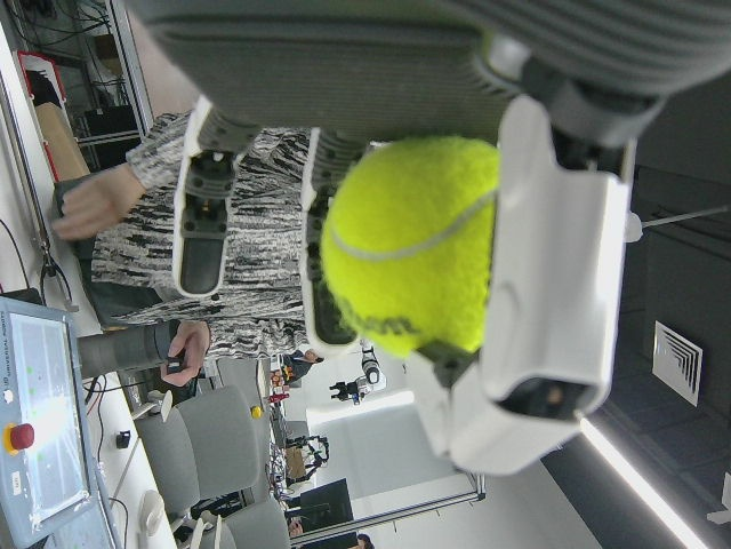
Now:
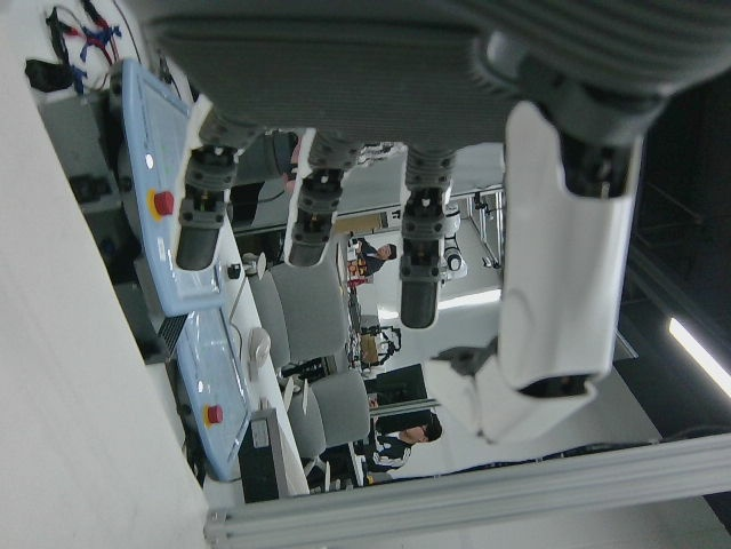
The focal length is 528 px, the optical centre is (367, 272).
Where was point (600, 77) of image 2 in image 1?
on the gripper
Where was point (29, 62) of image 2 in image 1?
out of view
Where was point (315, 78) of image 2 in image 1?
on the gripper
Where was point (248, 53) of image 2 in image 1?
on the gripper
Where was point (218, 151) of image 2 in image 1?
on the gripper
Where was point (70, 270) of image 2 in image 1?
out of view
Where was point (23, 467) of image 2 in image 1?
out of view
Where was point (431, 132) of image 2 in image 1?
on the gripper
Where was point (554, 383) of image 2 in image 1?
on the gripper
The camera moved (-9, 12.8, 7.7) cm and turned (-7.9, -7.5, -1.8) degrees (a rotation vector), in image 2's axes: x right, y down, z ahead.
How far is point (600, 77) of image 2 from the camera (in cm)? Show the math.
In image 1: it moves with the camera, so can't triangulate
Depth ≈ 6.1 cm
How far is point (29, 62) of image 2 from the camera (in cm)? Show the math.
In image 1: out of view, so can't triangulate
Depth ≈ 49.3 cm
